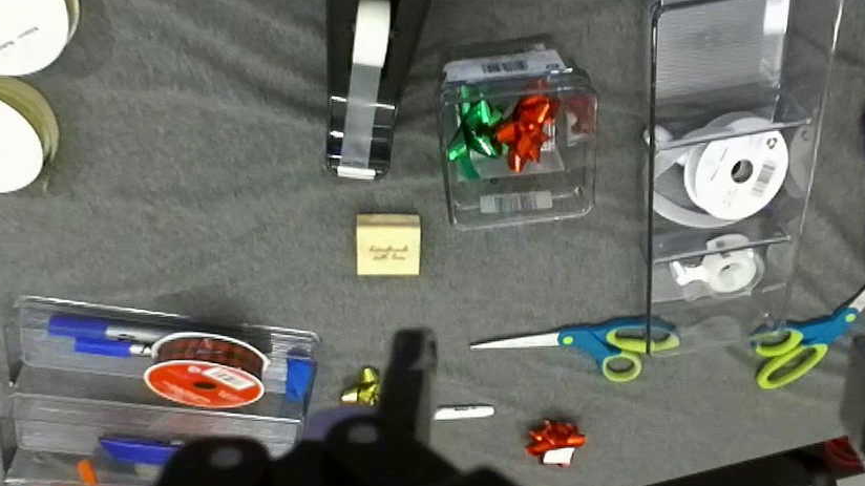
> What's the grasp width for the wooden block? Report lengths in centimeters. Tell me briefly.
About 5.4 cm across.
> how far is the wooden block @ (387, 245) from the loose red bow @ (555, 441) in real life
Report lengths in centimeters. Tell me briefly.
Roughly 32.4 cm in a straight line.
> Along the viewing direction, how far away is the white ribbon spool? Report lengths in centimeters. Tell me briefly.
It's roughly 63.0 cm from the lens.
> camera to the loose red bow distance pls
Report lengths in centimeters. Tell me briefly.
The camera is 83.9 cm from the loose red bow.
